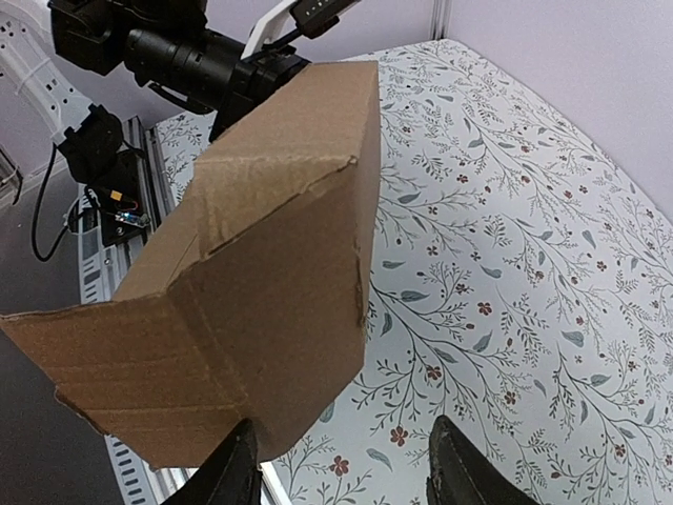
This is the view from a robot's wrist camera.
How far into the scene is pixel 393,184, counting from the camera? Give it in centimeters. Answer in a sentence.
Pixel 393,184 appears at a camera distance of 47.9 centimetres.
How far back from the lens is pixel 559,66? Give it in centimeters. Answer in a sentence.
Along the camera's viewing axis, pixel 559,66 is 53.6 centimetres out.
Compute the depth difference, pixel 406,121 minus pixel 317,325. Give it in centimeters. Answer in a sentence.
Pixel 406,121 is more remote from the camera than pixel 317,325 by 45.1 centimetres.
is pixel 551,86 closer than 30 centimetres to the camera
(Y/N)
N
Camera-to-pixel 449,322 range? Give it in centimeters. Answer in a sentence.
Measured from the camera, pixel 449,322 is 37.1 centimetres away.
